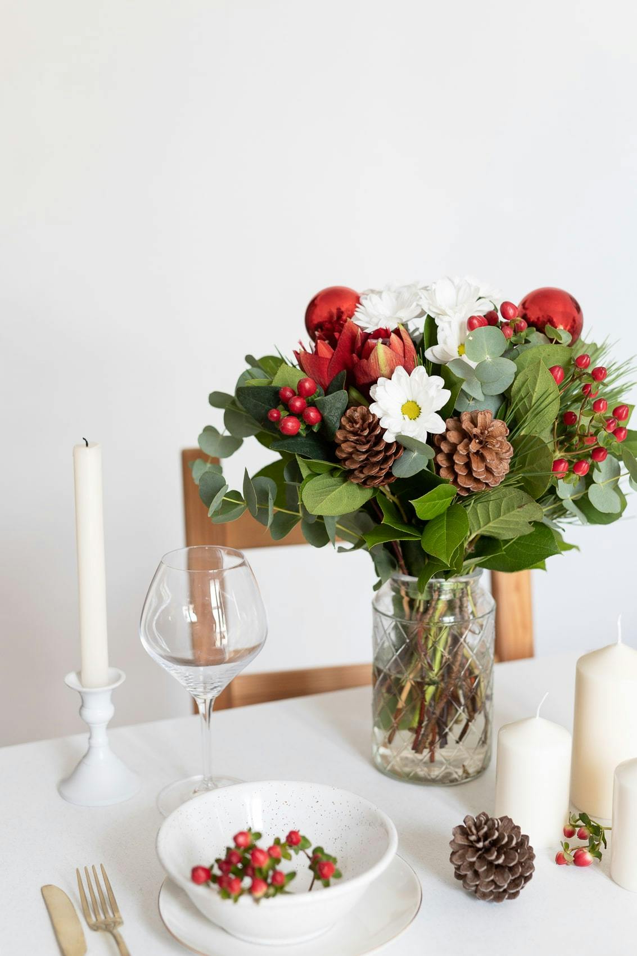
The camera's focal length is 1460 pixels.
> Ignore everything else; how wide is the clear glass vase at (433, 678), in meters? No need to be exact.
0.10 meters.
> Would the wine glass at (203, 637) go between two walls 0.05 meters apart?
Nope.
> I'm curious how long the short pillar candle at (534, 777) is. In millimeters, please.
105 millimeters.
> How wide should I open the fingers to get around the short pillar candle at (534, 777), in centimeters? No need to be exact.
5 centimeters.
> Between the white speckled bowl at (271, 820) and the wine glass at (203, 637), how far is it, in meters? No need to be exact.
0.15 meters.
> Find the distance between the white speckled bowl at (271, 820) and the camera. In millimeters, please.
1062 millimeters.
